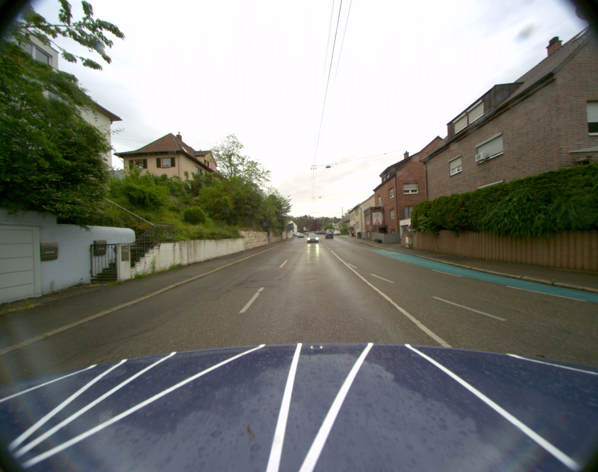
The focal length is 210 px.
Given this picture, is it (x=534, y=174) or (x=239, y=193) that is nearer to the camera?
(x=534, y=174)

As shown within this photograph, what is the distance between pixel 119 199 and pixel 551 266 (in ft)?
69.3

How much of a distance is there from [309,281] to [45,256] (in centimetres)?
843

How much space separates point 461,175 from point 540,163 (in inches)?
210

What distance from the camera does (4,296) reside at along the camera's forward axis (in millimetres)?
5640

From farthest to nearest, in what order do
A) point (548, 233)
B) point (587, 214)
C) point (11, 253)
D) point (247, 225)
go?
1. point (247, 225)
2. point (548, 233)
3. point (587, 214)
4. point (11, 253)

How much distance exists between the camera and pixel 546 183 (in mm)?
8422

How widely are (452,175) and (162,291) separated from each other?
20691mm

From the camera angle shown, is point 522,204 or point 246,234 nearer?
point 522,204

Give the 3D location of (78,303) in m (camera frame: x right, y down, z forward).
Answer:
(-6.26, 1.84, 5.94)

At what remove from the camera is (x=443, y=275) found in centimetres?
896

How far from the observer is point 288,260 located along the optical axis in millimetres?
13959

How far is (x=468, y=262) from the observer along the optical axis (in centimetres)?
1154

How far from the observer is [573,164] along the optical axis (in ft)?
31.8

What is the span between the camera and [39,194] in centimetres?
645

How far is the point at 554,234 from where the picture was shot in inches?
338

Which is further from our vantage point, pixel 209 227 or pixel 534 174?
pixel 209 227

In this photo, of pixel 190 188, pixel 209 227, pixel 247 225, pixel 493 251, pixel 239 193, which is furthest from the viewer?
pixel 247 225

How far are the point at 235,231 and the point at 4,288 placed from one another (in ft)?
46.4

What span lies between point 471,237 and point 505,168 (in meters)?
4.61

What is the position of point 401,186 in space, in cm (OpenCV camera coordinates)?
(1250, -637, 2594)

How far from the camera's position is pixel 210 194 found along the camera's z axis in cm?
1817

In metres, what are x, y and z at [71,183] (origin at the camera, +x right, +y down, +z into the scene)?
(-7.31, -1.76, 6.72)
